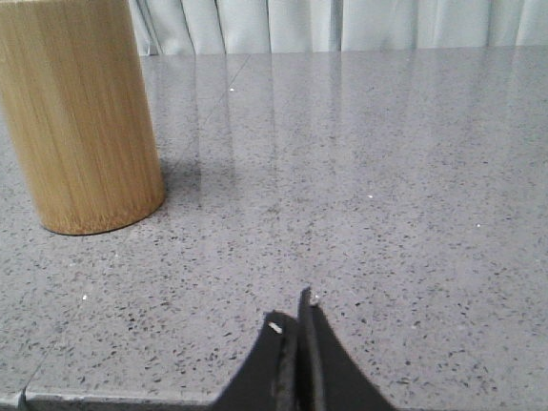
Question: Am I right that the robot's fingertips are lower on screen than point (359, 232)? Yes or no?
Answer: Yes

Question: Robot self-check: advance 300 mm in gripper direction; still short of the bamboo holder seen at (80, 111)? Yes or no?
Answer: No

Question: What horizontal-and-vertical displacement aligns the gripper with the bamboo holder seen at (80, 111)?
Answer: Left by 113 mm and up by 36 mm

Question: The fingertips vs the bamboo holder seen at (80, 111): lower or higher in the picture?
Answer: Lower

